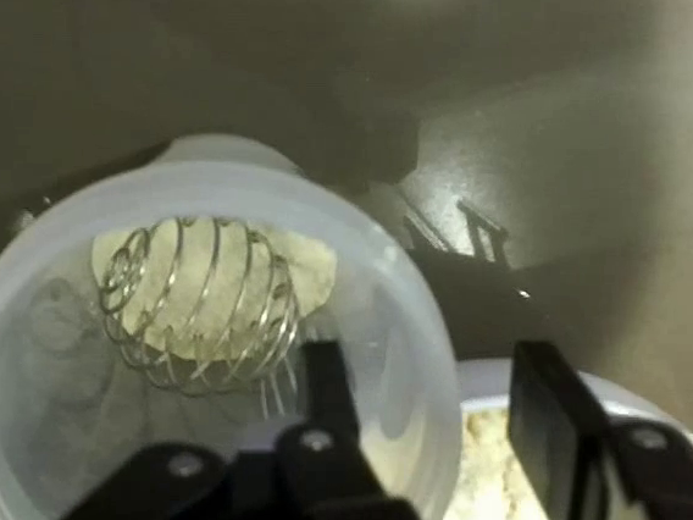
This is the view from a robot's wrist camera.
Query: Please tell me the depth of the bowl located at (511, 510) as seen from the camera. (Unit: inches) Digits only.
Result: 9.3
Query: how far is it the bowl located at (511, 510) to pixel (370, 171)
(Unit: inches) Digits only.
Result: 4.2
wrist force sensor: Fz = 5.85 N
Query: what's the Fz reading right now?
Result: 5.85 N
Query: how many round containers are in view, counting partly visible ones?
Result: Two
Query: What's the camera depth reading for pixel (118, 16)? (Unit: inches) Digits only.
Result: 9.9
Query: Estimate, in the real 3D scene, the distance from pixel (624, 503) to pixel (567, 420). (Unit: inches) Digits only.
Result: 1.1
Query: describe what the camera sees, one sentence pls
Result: A black gripper is over a translucent plastic container holding a coiled wire whisk and a pale yellow lump, with another container of pale crumbly stuff at the lower right, on a shiny grey-brown surface.
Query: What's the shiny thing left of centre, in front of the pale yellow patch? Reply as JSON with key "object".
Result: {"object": "coiled wire whisk"}
